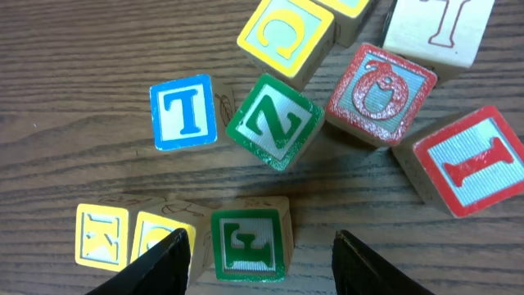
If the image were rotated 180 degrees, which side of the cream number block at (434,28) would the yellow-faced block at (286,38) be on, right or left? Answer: Right.
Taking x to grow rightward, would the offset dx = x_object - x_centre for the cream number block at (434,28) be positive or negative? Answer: Positive.
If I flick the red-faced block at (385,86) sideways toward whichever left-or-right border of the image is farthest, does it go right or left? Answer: Left.
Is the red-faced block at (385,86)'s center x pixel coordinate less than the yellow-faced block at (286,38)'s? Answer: No.
